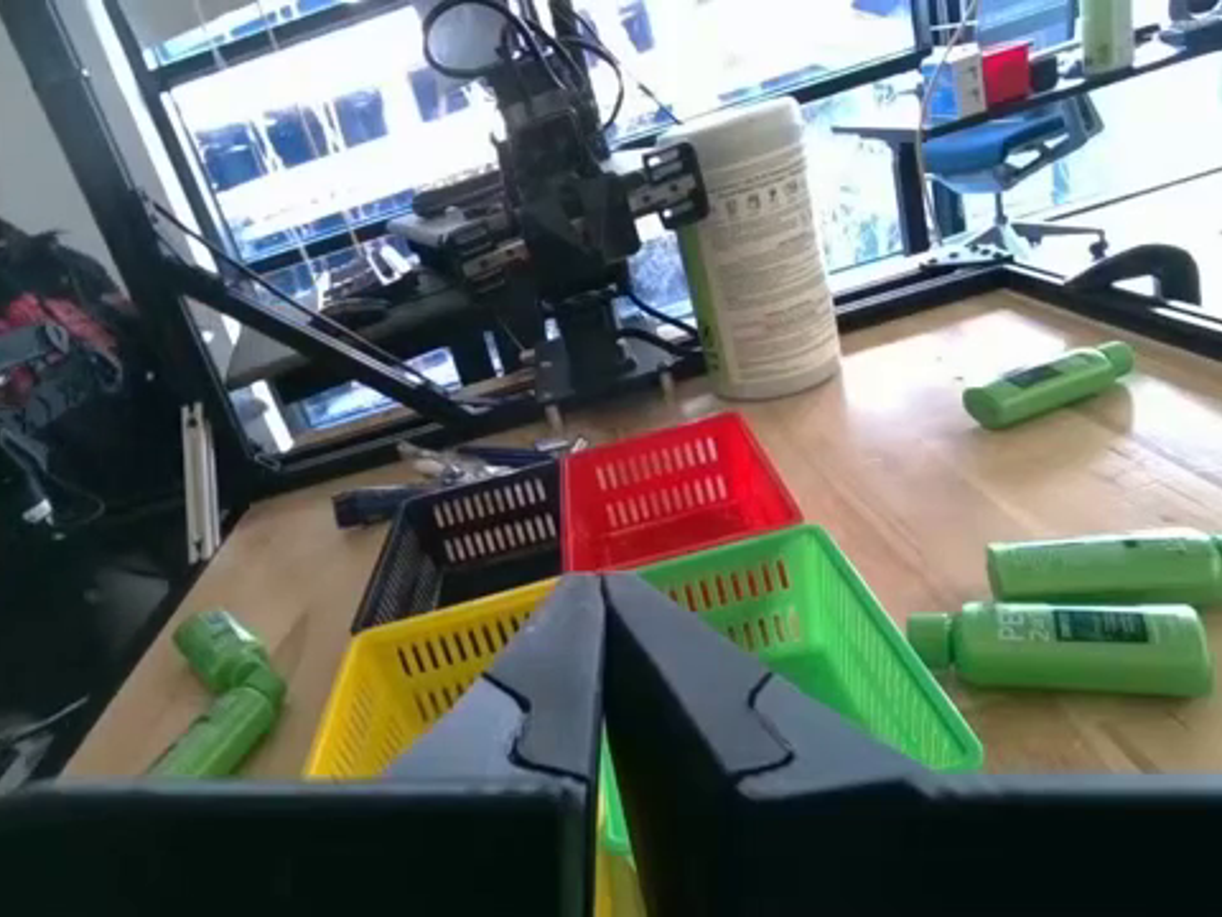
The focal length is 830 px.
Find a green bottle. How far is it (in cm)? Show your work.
Pixel: (1070, 648)
Edge pixels: (1059, 607), (1059, 689)
Size in the image = 689 - 607 = 82 px
Actual size ≈ 3.1 cm
Distance from the camera = focal length · actual size / size in the image = 830 · 3.1 / 82 = 31.4 cm
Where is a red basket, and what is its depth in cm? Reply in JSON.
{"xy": [675, 492], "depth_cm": 51.8}
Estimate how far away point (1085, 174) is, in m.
3.313
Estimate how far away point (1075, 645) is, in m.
0.302
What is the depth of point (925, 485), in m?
0.476
